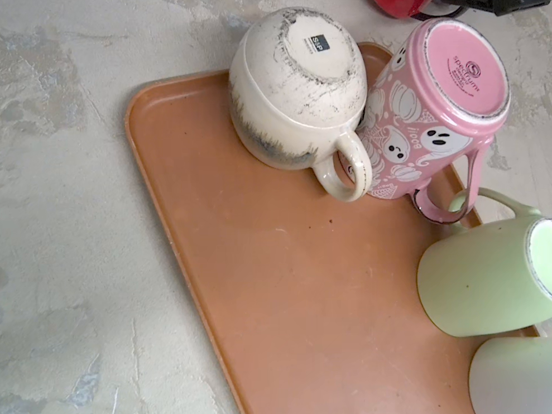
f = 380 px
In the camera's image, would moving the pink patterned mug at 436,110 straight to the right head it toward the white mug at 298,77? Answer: No.
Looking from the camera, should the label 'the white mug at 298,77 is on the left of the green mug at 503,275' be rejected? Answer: No.
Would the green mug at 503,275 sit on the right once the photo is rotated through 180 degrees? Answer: No.
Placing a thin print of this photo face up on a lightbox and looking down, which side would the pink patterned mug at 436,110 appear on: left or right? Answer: Right.
